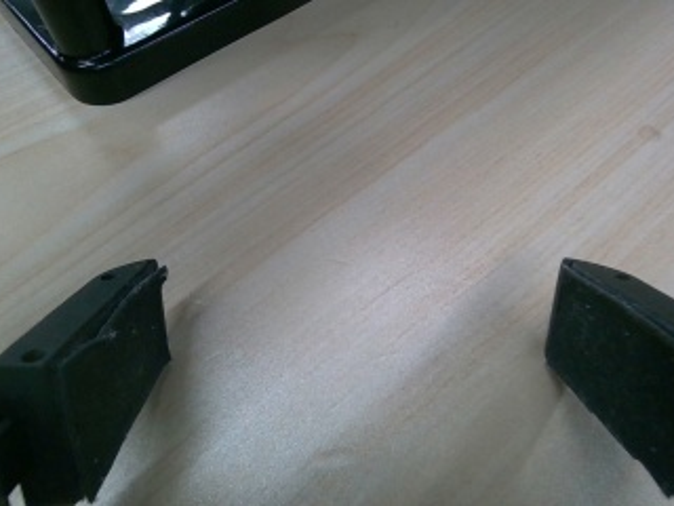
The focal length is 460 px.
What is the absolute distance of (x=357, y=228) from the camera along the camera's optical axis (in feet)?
0.38

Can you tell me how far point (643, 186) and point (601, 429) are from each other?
6.8 centimetres

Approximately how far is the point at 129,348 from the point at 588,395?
7.8 cm

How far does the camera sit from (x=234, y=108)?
5.22 inches

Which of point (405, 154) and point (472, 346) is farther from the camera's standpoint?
point (405, 154)

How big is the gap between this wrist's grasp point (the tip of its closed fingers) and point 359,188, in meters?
0.03

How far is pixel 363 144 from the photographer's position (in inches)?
5.07

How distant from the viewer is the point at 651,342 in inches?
2.69

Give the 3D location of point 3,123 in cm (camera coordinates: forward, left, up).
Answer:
(12.5, 9.6, 3.7)

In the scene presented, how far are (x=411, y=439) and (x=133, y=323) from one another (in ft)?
0.19

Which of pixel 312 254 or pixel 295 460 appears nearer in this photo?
pixel 295 460

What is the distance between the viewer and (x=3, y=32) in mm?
143

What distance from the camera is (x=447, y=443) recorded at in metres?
0.09

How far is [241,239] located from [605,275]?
7.7cm

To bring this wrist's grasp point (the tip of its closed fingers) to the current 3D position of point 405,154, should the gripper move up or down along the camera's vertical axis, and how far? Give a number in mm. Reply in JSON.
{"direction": "up", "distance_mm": 35}

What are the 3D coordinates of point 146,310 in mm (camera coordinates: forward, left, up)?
(78, 34, -10)

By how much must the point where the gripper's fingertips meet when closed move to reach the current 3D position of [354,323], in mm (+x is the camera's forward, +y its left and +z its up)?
(-9, -1, -9)

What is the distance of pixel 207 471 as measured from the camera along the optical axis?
8.9 cm

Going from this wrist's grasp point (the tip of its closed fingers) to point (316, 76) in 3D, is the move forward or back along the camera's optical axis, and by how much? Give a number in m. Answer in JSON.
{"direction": "forward", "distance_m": 0.027}

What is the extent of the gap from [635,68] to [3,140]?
0.629ft

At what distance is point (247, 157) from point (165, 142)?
24mm

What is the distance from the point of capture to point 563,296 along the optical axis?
8.6cm

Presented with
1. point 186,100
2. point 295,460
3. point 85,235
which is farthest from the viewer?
point 186,100

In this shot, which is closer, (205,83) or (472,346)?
(472,346)

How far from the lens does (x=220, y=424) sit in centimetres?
9.3

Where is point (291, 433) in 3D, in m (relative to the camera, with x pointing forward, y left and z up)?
(0.093, 0.009, -0.037)

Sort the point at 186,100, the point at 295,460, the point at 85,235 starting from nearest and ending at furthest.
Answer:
the point at 295,460 < the point at 85,235 < the point at 186,100
